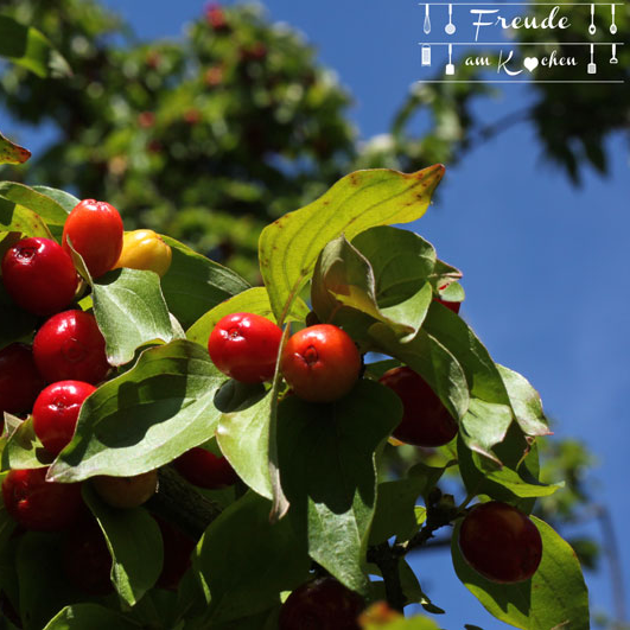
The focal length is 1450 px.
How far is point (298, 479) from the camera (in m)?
0.251
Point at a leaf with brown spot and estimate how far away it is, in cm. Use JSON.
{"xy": [341, 217], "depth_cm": 26.9}
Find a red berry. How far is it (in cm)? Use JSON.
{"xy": [500, 542], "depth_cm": 26.6}
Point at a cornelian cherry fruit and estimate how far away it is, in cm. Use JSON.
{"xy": [1, 383], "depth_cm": 28.1}
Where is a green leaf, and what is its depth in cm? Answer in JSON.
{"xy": [335, 473], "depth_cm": 25.0}
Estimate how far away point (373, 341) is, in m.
0.264
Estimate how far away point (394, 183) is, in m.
0.265
